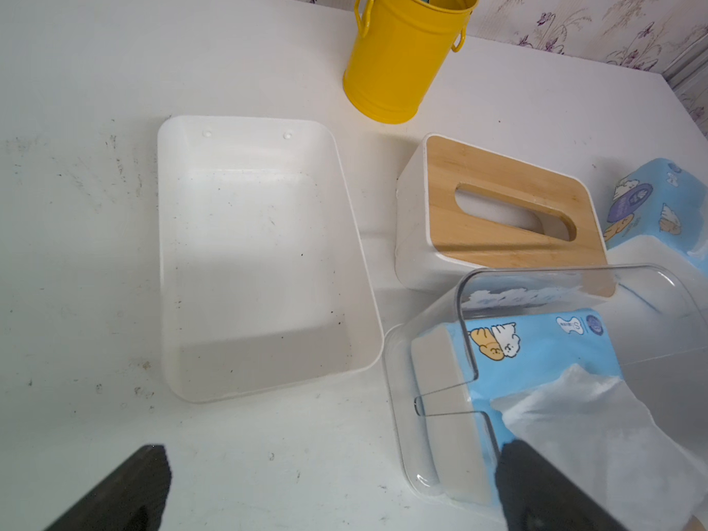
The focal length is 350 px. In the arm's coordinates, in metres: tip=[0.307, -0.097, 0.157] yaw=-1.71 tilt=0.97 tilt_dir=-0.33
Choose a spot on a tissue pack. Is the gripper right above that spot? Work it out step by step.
Tissue pack: pixel (652, 228)
Spot straight below the gripper: (273, 454)
Offset right in the image ~ 0.340 m
Offset up in the image ~ 0.180 m
Image right, in the arm's axes = (cos(yaw), sin(yaw)) = (cos(-1.71), sin(-1.71)) = (-0.139, -0.990)
Image up, in the arm's axes = (-sin(yaw), cos(yaw)) = (0.990, -0.139)
Move = offset right * image right + offset up * image up = 0.340 * (-0.139, -0.990) + 0.180 * (0.990, -0.139) = (0.131, -0.362) m
Target = tip + move = (0.307, -0.097) + (0.131, -0.362) = (0.438, -0.459) m
Length of the move = sqrt(0.131**2 + (-0.362)**2) = 0.385 m
Lined up (within 0.02 m)? 0.385 >= 0.02, so no
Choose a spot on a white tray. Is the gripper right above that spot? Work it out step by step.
White tray: pixel (271, 316)
Spot straight below the gripper: (273, 454)
Offset right in the image ~ -0.008 m
Offset up in the image ~ 0.086 m
Image right, in the arm's axes = (cos(yaw), sin(yaw)) = (cos(-1.71), sin(-1.71)) = (-0.139, -0.990)
Image up, in the arm's axes = (-sin(yaw), cos(yaw)) = (0.990, -0.139)
Move = offset right * image right + offset up * image up = -0.008 * (-0.139, -0.990) + 0.086 * (0.990, -0.139) = (0.086, -0.004) m
Target = tip + move = (0.307, -0.097) + (0.086, -0.004) = (0.393, -0.101) m
Length of the move = sqrt(0.086**2 + (-0.004)**2) = 0.086 m
Lined up (within 0.02 m)? 0.086 >= 0.02, so no
